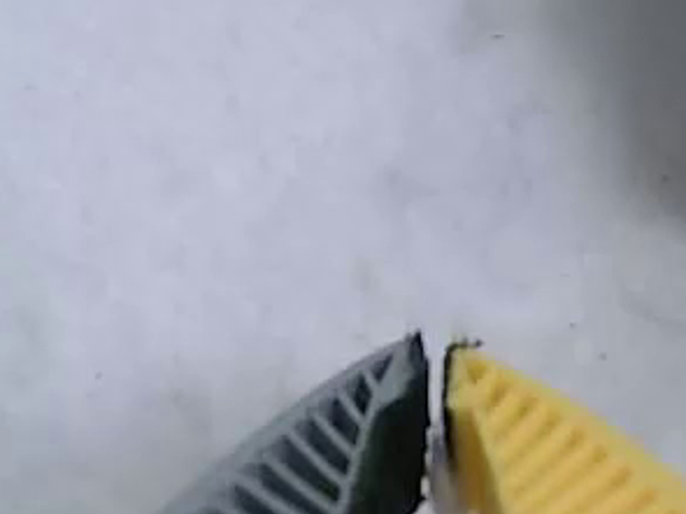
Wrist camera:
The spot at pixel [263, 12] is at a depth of 0.26 m.
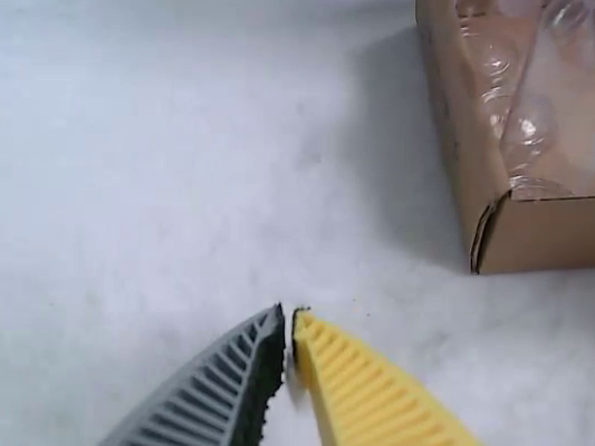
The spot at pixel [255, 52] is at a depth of 0.29 m.
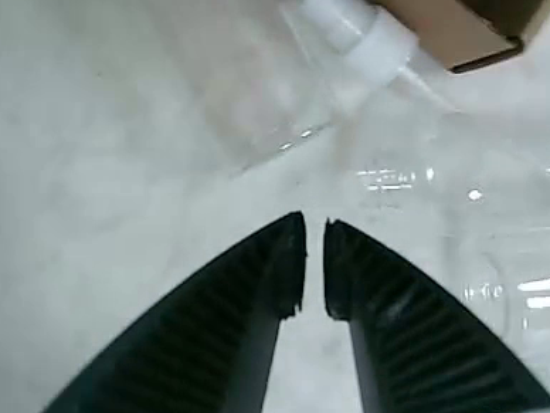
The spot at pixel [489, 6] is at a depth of 0.23 m.
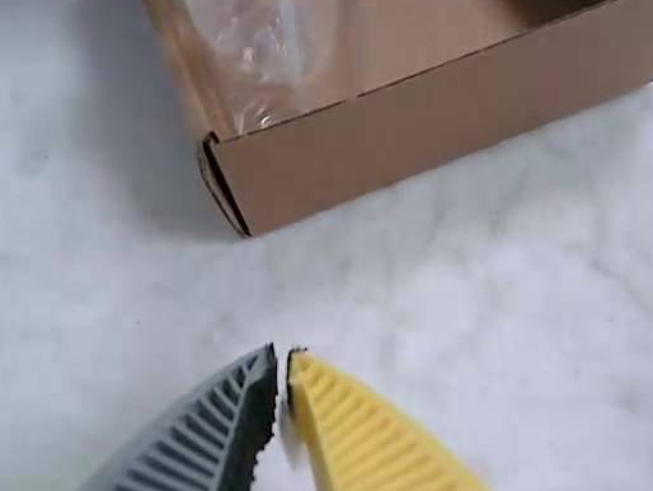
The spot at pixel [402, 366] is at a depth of 0.17 m.
